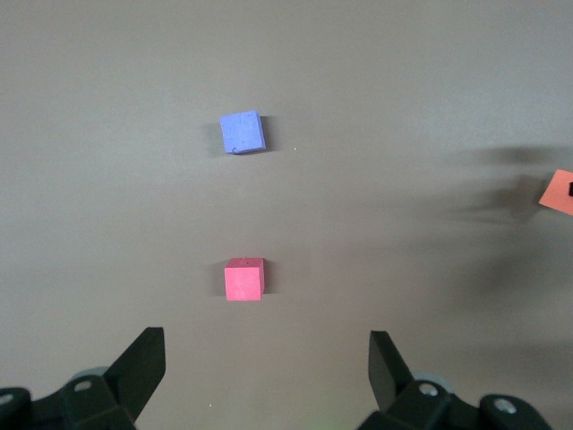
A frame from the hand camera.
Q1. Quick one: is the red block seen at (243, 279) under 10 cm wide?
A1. yes

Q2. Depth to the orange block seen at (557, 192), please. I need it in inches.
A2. 22.1 in, roughly.

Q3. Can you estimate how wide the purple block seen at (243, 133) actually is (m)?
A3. Probably around 0.068 m.

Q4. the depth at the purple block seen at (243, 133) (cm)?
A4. It's about 55.6 cm away.

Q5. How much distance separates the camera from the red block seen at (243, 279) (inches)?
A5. Looks like 23.4 in.

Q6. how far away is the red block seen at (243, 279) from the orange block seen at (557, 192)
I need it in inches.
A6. About 21.1 in apart.

